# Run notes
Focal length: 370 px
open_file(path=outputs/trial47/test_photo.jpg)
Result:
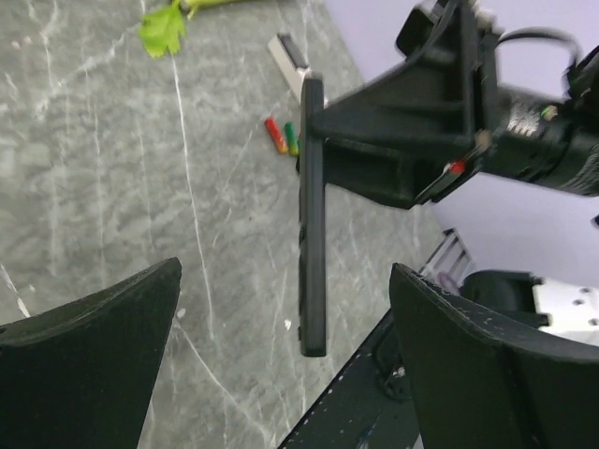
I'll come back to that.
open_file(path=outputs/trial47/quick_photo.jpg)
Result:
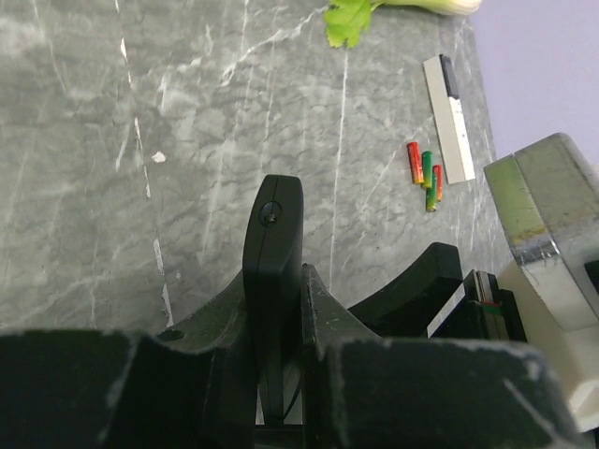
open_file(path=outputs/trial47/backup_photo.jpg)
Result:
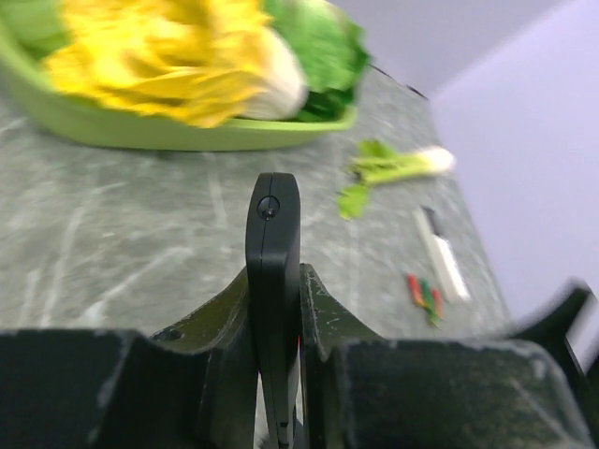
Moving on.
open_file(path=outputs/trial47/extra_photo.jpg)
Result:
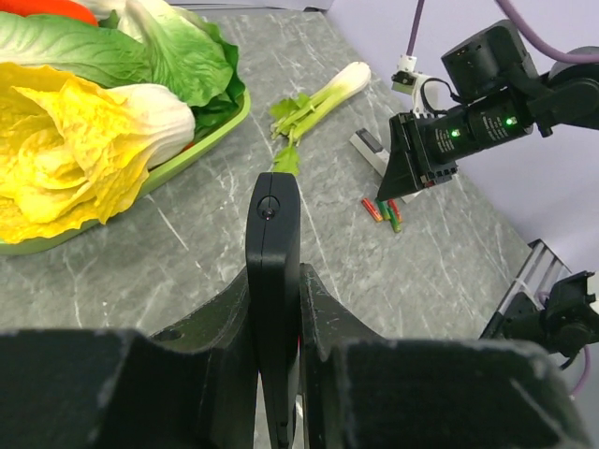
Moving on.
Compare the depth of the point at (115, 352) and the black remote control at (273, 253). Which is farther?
The black remote control at (273, 253), by depth.
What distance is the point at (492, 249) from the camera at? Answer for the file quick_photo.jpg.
0.533 m.
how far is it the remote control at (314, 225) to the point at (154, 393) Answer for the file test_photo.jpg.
Straight line: 0.167 m.
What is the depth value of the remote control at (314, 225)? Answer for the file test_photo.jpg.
0.179 m or so.
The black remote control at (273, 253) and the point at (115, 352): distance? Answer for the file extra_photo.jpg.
roughly 0.054 m
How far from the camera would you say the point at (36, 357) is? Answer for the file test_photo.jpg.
Approximately 0.069 m.
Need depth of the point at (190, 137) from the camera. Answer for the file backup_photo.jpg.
The depth is 0.306 m.
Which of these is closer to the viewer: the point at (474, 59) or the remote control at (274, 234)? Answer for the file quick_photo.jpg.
Closer: the remote control at (274, 234)
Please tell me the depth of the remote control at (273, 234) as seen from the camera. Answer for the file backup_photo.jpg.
It's 0.088 m away.
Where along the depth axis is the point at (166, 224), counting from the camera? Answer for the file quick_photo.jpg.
Somewhere near 0.186 m.
